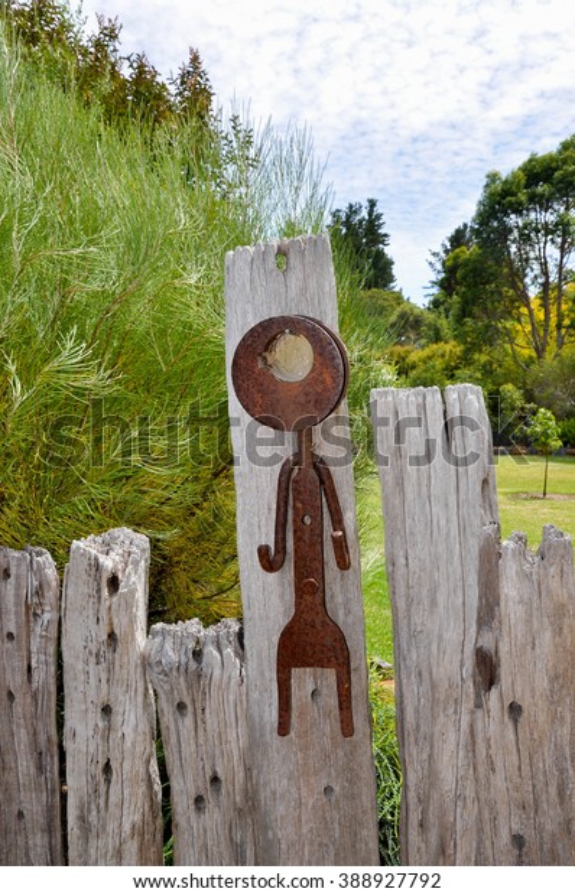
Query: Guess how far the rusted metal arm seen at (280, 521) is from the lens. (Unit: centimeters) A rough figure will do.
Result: 208 centimeters
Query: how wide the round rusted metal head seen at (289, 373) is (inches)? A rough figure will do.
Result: 8 inches
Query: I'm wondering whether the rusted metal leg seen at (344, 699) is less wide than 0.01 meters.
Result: no
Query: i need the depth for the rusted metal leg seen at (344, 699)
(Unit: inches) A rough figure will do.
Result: 82 inches
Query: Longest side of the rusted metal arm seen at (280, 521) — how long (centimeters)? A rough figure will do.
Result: 21 centimeters
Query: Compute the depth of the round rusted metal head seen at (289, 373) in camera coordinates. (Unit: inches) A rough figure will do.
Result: 86 inches
